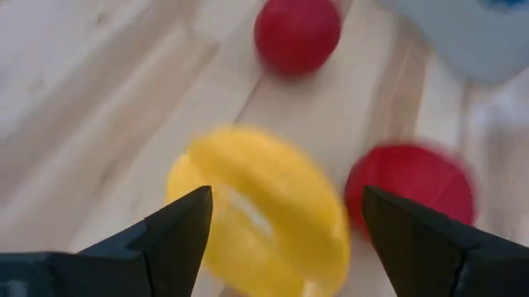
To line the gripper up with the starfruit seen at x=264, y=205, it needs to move 0.011 m to the left.
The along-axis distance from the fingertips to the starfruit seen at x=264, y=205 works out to 0.011 m.
